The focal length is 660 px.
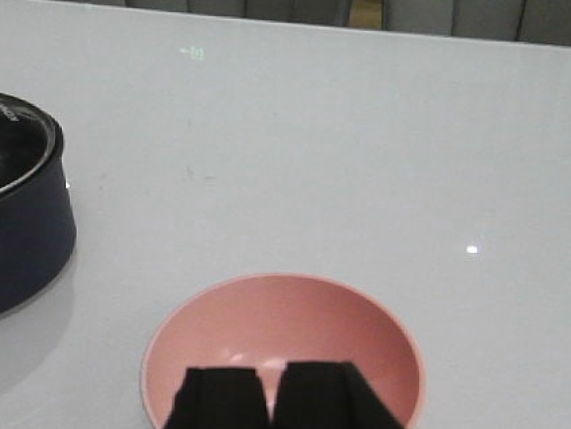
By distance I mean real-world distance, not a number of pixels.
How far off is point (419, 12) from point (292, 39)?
440 millimetres

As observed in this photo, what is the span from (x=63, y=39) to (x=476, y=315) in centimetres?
63.9

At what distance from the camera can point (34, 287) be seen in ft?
1.41

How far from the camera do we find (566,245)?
1.610 ft

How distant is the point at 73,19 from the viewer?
2.943 feet

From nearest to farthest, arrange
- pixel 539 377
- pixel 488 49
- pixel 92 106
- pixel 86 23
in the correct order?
pixel 539 377
pixel 92 106
pixel 488 49
pixel 86 23

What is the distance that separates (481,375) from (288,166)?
260 millimetres

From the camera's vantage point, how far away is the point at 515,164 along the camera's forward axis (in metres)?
0.58

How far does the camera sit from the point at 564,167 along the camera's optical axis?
580mm

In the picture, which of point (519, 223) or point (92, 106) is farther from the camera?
point (92, 106)

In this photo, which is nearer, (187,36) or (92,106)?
(92,106)

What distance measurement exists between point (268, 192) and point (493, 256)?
0.595 feet

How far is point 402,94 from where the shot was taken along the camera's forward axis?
0.70 m

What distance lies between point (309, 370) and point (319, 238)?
38.8cm

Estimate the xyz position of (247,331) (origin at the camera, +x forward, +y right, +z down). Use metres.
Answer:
(0.372, -0.021, 0.066)

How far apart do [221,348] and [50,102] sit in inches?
16.76

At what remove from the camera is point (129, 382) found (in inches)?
14.87

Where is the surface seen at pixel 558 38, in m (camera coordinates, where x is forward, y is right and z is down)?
(1.185, 0.470, -0.303)

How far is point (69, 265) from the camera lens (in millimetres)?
461

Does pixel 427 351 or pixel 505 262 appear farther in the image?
pixel 505 262

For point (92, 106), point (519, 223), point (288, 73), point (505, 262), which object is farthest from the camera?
point (288, 73)

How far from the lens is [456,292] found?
1.464 ft

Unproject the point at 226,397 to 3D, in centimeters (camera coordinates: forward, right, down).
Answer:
(9.9, -0.9, 2.8)
